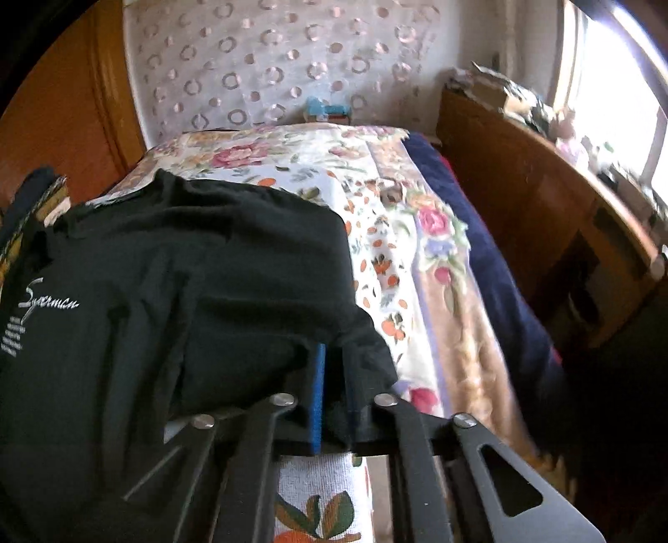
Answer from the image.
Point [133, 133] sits 53 in from the camera.
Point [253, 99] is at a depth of 55 in.
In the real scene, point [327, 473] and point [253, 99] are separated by 77 in, point to point.
